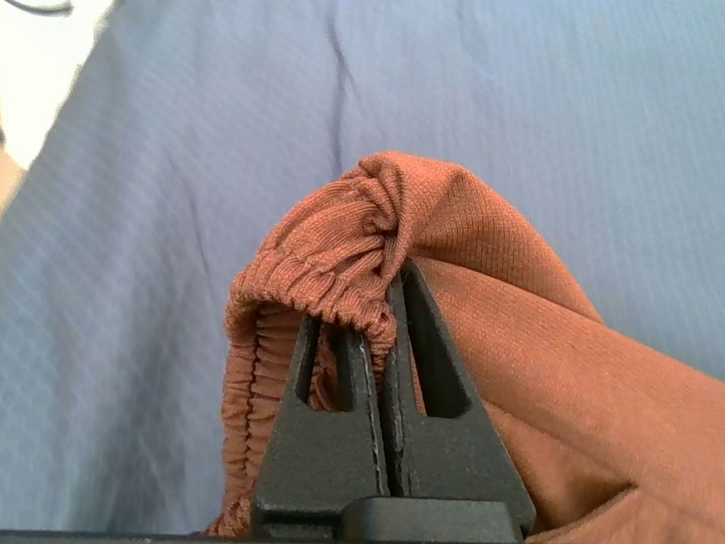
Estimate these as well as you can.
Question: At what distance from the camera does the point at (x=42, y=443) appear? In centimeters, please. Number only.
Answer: 17.2

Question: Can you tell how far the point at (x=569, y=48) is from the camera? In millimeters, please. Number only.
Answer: 328

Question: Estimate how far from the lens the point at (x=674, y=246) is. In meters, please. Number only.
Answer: 0.269

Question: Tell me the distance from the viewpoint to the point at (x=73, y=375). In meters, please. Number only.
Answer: 0.188

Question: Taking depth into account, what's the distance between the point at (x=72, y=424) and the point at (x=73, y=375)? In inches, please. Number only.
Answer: 0.8

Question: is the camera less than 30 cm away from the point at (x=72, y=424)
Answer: yes

